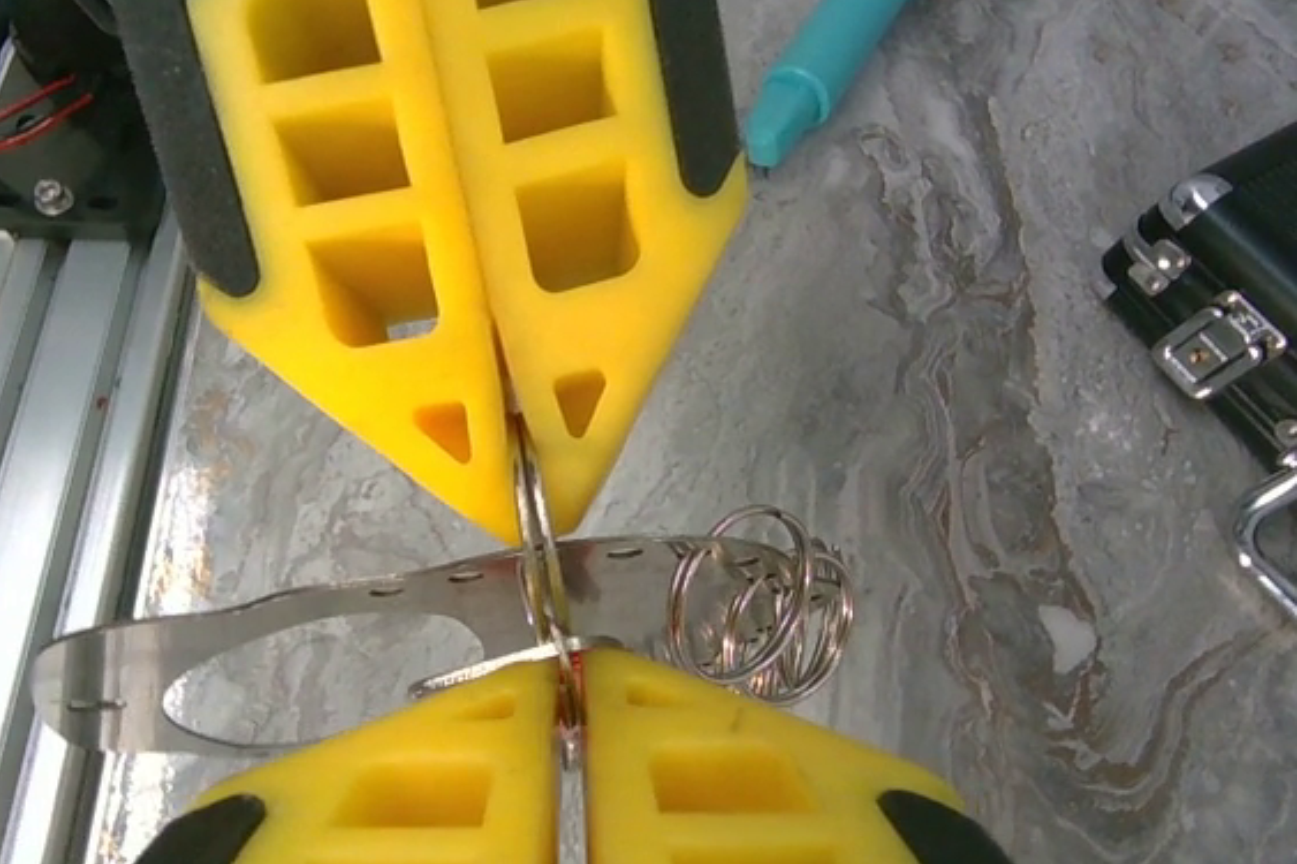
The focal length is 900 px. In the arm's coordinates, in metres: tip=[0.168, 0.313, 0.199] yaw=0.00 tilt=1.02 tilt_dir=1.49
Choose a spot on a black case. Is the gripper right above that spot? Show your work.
Black case: pixel (1201, 275)
Where the gripper would land: (491, 843)
Offset right in the picture: about 0.241 m
Offset up in the picture: about 0.170 m
Picture right, in the arm's axes = (cos(yaw), sin(yaw)) = (cos(0.00), sin(0.00)) = (1.000, 0.000)
Picture up, in the arm's axes = (-sin(yaw), cos(yaw)) = (0.000, 1.000)
Move = offset right * picture right + offset up * picture up = 0.241 * (1.000, 0.000) + 0.170 * (0.000, 1.000) = (0.241, 0.170) m
Target = tip + move = (0.168, 0.313) + (0.241, 0.170) = (0.409, 0.483) m
Distance to move = sqrt(0.241^2 + 0.170^2) = 0.295 m
Lined up (within 0.02 m)? 0.295 >= 0.02, so no
